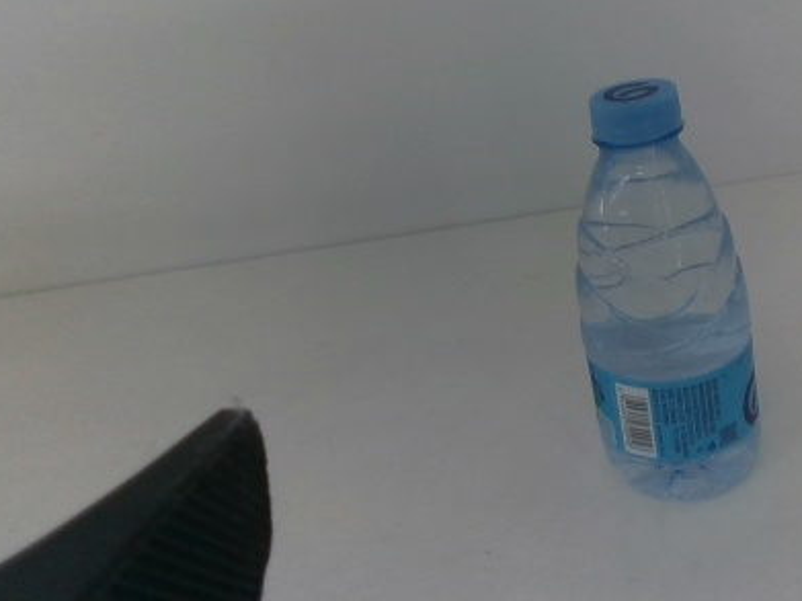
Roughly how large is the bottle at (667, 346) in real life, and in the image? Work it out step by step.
Actual size: about 16.2 cm
Endpoints: (639, 80), (683, 496)
Size in the image = sqrt((683 - 639)^2 + (496 - 80)^2) = 418 px
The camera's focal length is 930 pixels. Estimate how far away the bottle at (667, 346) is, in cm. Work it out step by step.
Depth = focal length * actual size / size in the image = 930 * 16.2 / 418 = 36.0 cm
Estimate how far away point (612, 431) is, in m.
0.365
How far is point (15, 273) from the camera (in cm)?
70.8
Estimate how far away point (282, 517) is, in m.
0.403
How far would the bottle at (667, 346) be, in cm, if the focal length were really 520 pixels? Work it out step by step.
Depth = focal length * actual size / size in the image = 520 * 16.2 / 418 = 20.2 cm
